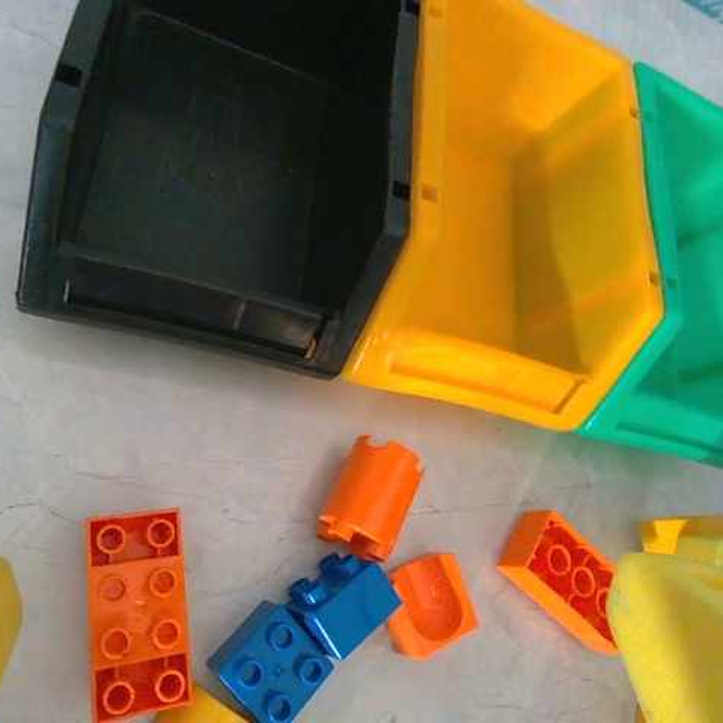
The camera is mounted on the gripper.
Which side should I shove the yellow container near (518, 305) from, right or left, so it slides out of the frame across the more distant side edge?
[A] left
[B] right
B

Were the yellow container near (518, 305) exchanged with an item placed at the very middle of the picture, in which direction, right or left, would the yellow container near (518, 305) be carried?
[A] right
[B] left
B

